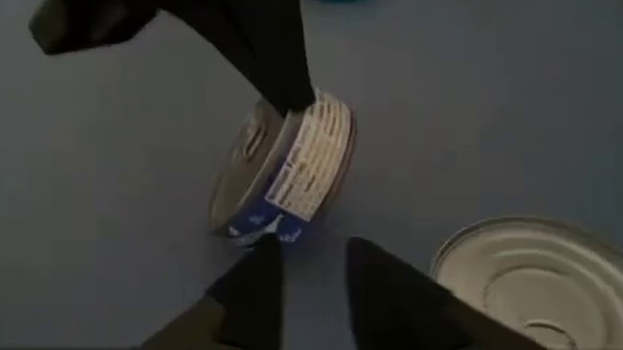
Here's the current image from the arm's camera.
How far is point (284, 247) away from point (119, 306), in cm?
Answer: 8.8 cm
Need depth of point (403, 175) from the camera. Give it in cm.
Answer: 27.3 cm
Distance from camera: which is greater, point (426, 92) or point (7, 343)?
Answer: point (426, 92)
Let me know the depth of point (119, 306). Give it in cm.
Answer: 22.0 cm
Work out how much farther point (284, 247) lies from the camera than point (265, 201) does. Give it in cm.
Answer: 5.9 cm
Estimate the distance from the camera to point (502, 330). Give it in cm.
Answer: 6.6 cm
Please determine how far apart point (265, 201) and point (403, 175) are. Give it in cm.
Answer: 11.6 cm
